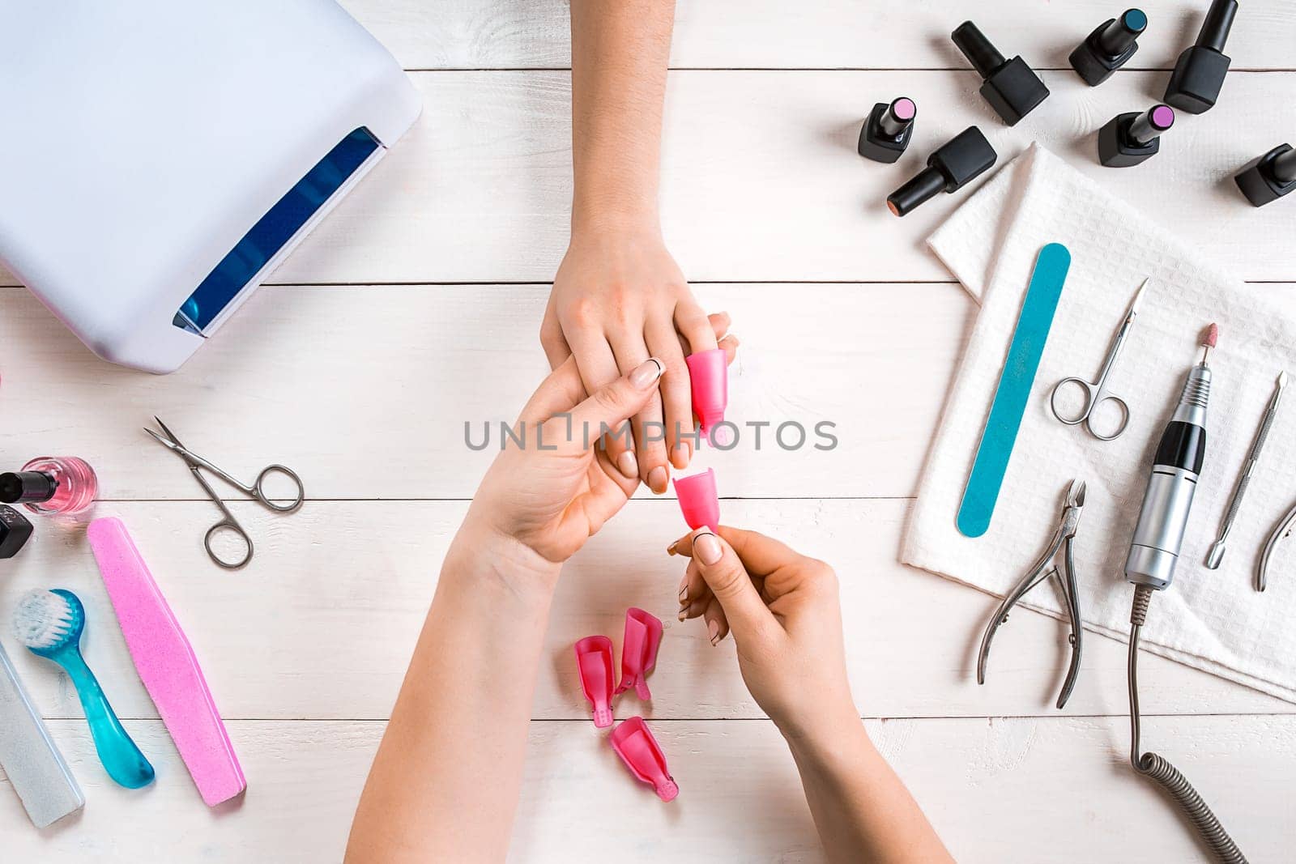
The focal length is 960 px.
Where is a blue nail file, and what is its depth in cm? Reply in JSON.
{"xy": [1012, 389], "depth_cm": 57.3}
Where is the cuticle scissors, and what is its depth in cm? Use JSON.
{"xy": [1101, 384], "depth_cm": 56.8}
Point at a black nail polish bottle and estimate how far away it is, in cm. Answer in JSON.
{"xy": [945, 170], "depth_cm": 56.7}
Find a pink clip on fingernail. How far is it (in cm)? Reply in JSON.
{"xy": [709, 389], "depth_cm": 51.2}
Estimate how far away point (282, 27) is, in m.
0.515
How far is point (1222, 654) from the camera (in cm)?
56.5
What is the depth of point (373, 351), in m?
0.586
